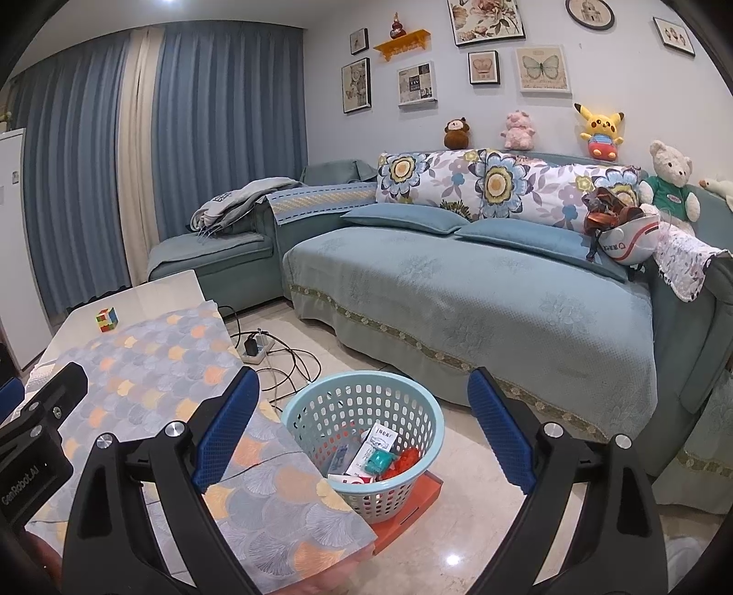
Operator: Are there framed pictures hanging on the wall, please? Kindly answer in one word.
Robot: Yes
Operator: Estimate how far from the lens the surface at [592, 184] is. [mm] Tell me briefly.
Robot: Depth: 756 mm.
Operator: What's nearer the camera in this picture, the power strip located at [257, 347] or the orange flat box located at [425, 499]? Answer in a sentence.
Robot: That would be the orange flat box.
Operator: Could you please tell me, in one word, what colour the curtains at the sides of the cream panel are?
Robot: Blue
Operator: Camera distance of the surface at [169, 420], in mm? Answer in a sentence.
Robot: It's 325 mm away.
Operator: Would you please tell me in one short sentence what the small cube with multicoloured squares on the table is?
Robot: It is a puzzle cube.
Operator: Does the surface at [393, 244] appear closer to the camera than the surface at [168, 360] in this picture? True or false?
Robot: False.
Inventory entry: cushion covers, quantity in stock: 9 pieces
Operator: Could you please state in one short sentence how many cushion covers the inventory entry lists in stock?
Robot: The entry lists 9 pieces in stock.
